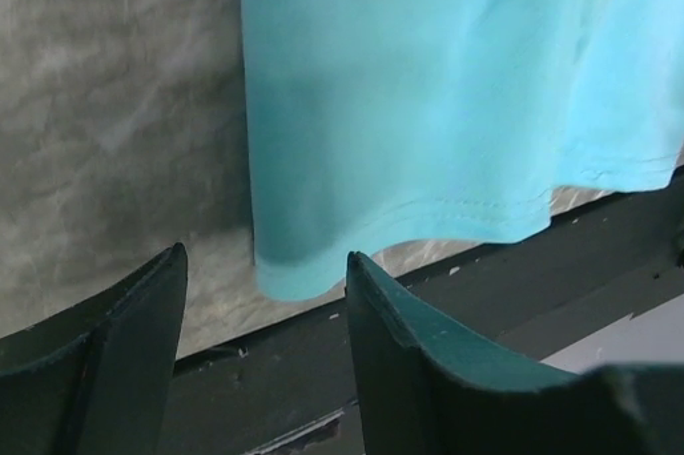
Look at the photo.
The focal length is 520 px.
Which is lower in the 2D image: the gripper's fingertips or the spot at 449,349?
The spot at 449,349

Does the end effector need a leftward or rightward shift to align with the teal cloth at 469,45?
Right

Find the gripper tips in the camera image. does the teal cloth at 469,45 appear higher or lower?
Higher

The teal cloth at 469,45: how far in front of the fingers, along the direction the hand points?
6.1 cm

